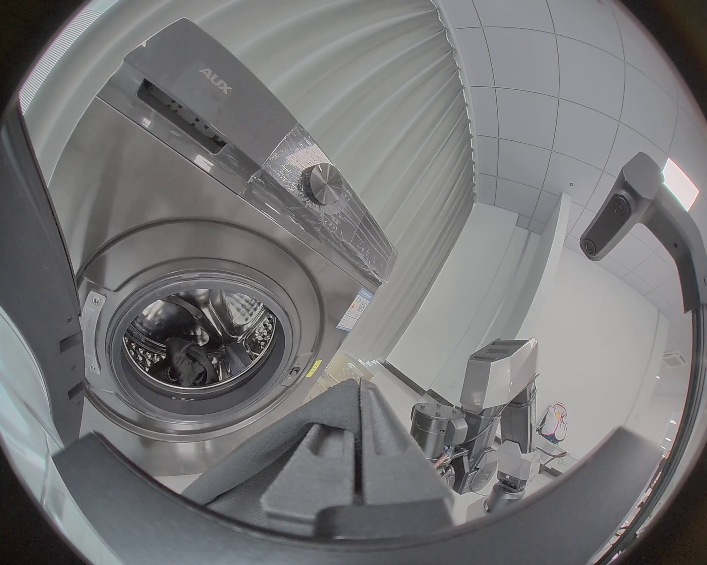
1. depth from camera for pixel 282,145
I need it in feet.
About 0.6 feet.
2. Does the camera see pixel 296,341 from a shorter distance than pixel 452,205? True or false?
True.
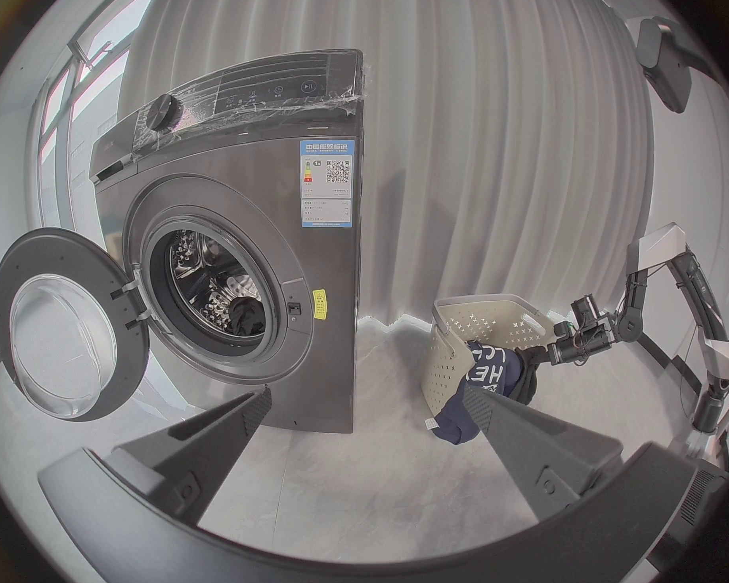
3. depth from camera for pixel 264,223
I need it in feet.
About 0.9 feet.
4. Does the camera see pixel 272,333 from a shorter distance than pixel 445,378? True or false?
True.
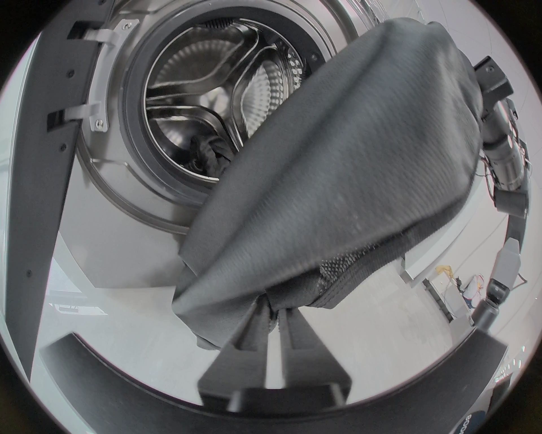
5. depth from camera for pixel 152,231
I need it in feet.
About 0.7 feet.
6. Does the camera see pixel 270,88 from a shorter distance than pixel 148,193? True or false?
False.
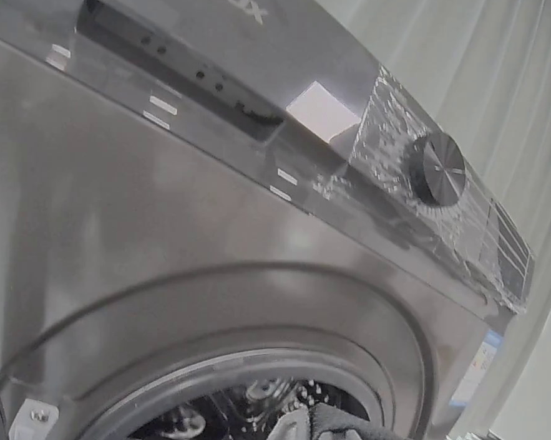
7. depth from camera for pixel 543,185
I need it in feet.
About 4.6 feet.
8. Does the camera see pixel 282,242 from a shorter distance than pixel 541,68? True or false?
True.
